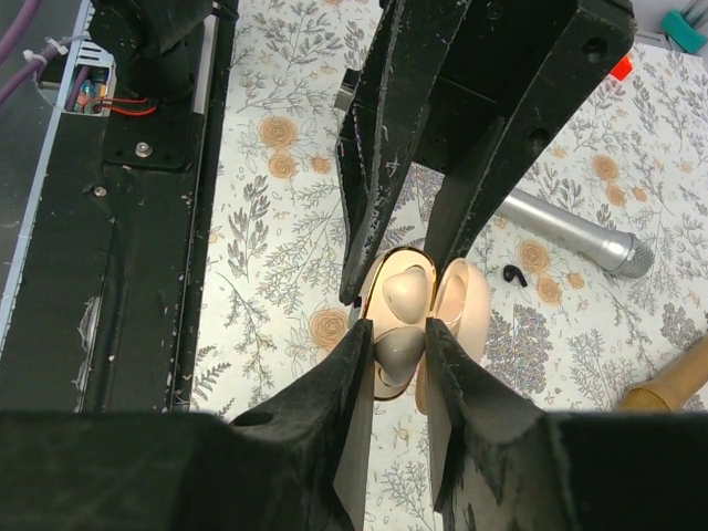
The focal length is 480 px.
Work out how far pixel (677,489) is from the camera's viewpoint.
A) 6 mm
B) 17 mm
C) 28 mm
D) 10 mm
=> C
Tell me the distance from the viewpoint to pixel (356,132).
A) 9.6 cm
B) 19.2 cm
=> B
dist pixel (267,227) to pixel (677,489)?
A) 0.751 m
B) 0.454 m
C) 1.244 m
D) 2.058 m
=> B
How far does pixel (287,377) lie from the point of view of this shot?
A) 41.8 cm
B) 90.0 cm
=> A
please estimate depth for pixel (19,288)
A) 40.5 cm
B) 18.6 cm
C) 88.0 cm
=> A
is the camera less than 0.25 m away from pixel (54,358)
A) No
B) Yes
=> A
